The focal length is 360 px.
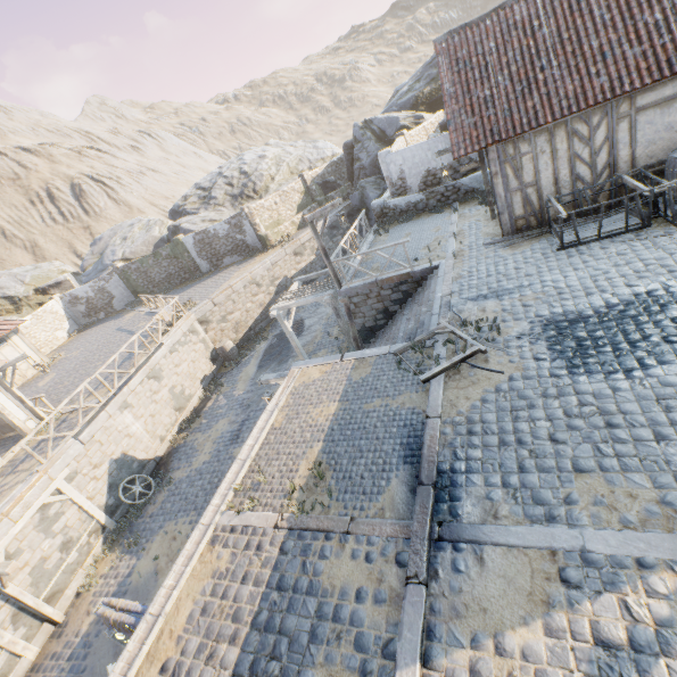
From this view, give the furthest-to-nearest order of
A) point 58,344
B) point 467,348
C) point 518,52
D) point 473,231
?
1. point 58,344
2. point 473,231
3. point 518,52
4. point 467,348

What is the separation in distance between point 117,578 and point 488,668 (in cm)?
1188

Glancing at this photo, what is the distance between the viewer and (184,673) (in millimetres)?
4964

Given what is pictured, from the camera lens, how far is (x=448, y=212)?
54.5 feet

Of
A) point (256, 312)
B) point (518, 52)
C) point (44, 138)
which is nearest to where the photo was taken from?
point (518, 52)

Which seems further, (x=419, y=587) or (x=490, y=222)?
(x=490, y=222)

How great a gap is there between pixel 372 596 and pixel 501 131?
11521 mm

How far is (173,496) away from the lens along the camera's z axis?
1331cm

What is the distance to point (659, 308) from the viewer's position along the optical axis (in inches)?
271

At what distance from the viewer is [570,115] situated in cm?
962

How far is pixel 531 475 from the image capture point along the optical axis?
17.3 feet

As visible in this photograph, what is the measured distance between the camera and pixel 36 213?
50373 mm

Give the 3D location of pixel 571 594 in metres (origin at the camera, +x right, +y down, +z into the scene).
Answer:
(2.58, 2.83, 4.01)

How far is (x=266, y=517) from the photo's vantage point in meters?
6.58

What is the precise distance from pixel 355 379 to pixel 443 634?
5451 mm

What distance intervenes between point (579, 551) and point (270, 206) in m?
26.7

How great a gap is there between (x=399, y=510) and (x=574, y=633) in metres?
2.46

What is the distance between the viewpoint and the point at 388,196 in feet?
67.2

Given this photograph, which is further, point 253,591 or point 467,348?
point 467,348

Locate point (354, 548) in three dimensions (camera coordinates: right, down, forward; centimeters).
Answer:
(24, 316, 544)

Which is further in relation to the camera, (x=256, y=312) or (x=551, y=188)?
(x=256, y=312)

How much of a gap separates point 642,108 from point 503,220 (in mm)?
3947

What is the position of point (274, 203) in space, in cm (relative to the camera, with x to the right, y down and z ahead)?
(-471, -1000, 2696)
